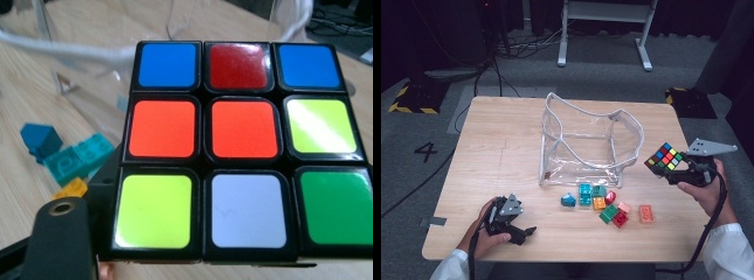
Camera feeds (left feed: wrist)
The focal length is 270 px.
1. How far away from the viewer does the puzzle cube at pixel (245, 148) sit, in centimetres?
Depth: 7 centimetres.
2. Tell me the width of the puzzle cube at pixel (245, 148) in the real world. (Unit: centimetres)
Around 6 centimetres across.
